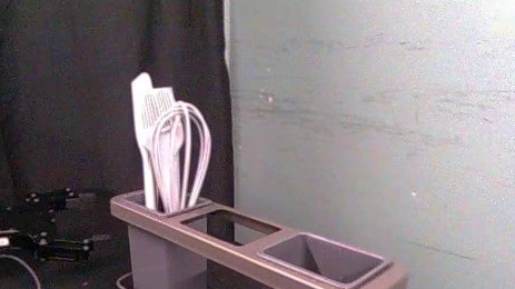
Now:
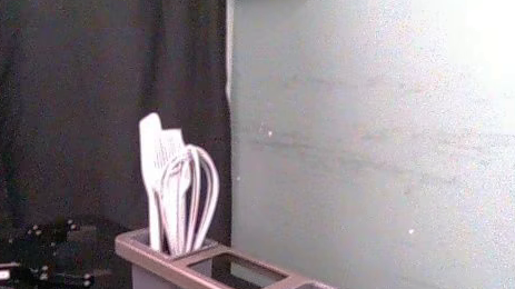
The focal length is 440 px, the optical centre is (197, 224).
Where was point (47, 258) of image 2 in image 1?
[46, 225]
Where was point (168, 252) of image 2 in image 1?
[162, 210]
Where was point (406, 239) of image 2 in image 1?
[408, 202]
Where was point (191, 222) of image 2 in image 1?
[185, 181]
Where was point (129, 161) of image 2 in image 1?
[128, 132]
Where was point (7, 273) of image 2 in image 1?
[6, 240]
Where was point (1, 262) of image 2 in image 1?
[0, 229]
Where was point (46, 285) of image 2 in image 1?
[45, 250]
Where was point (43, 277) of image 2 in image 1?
[42, 242]
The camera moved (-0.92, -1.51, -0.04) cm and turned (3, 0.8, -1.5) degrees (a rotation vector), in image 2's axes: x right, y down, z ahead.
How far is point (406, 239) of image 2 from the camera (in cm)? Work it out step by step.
Match in image 1: (408, 202)
Lens distortion: small
Without the rotation = (408, 202) rotated by (-3, -0.8, 1.5) degrees = (401, 231)
Disparity in y = 231 - 239 = -8 px, too small to triangulate
Depth by eye ≈ 75.9 cm
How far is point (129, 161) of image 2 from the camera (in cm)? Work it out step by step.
Match in image 1: (128, 132)
Lens distortion: small
Without the rotation = (128, 132) rotated by (-3, -0.8, 1.5) degrees = (125, 154)
Disparity in y = 154 - 161 = -7 px, too small to triangulate
Depth by eye ≈ 95.7 cm
